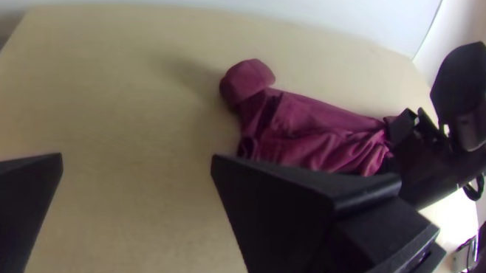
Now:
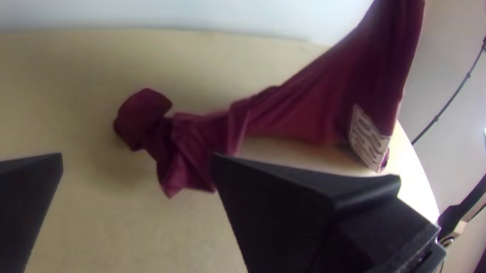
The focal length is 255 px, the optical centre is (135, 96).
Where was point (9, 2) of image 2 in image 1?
out of view
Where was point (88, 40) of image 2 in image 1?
[183, 16]
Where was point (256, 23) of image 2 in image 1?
[331, 22]
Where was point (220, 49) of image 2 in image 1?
[302, 38]
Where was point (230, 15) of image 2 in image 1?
[308, 12]
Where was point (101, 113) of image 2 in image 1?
[201, 77]
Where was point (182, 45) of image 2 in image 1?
[269, 30]
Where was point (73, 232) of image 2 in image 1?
[173, 180]
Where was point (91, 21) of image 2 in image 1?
[181, 4]
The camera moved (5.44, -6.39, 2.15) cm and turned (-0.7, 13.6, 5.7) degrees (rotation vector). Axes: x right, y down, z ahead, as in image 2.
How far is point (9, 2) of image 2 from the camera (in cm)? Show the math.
Same point in image 1: out of view, so can't triangulate
Depth ≈ 50.6 cm
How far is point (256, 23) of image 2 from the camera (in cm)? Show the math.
Same point in image 1: (331, 22)
Lens distortion: too large to triangulate
Depth ≈ 68.8 cm
